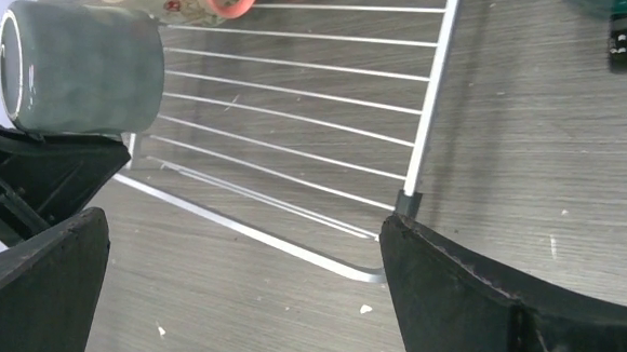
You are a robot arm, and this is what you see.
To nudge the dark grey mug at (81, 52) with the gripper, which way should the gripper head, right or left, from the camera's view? left
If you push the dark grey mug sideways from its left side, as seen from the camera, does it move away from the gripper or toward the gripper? toward the gripper
